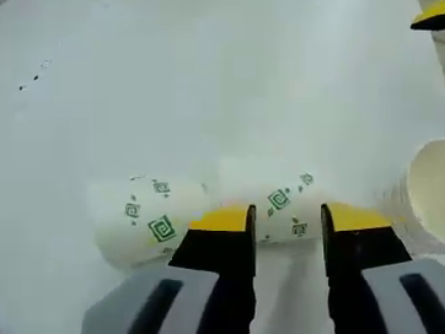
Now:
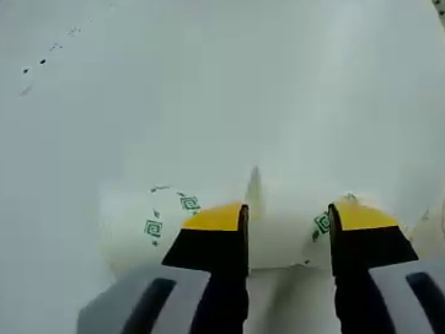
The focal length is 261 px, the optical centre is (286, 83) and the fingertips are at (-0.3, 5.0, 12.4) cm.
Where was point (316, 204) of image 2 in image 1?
[275, 184]
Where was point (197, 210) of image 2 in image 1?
[167, 193]
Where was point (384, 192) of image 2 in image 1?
[354, 173]
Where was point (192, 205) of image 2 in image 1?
[163, 189]
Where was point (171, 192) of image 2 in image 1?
[146, 179]
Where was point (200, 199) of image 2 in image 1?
[170, 183]
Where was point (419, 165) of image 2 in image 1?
[390, 144]
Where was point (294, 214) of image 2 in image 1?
[249, 192]
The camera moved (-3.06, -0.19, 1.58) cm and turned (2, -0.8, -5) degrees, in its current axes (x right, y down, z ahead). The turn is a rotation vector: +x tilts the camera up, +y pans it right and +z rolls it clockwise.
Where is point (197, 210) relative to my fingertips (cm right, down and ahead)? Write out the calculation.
Match in image 1: (167, 193)
Lens distortion: too large to triangulate
Estimated depth ≈ 13.1 cm
Right of the camera ≈ -5.1 cm
Down from the camera ≈ 7.3 cm
From the fingertips = (right, down, depth) - fingertips = (-5.1, 7.3, 13.1) - (-0.3, 5.0, 12.4) = (-4.8, 2.3, 0.7) cm
Between the fingers? no
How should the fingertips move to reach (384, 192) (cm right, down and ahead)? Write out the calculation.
Match in image 1: (354, 173)
Lens distortion: too large to triangulate
Estimated depth ≈ 21.7 cm
Right of the camera ≈ 9.2 cm
Down from the camera ≈ 10.2 cm
From the fingertips = (right, down, depth) - fingertips = (9.2, 10.2, 21.7) - (-0.3, 5.0, 12.4) = (9.5, 5.2, 9.3) cm
Between the fingers? no
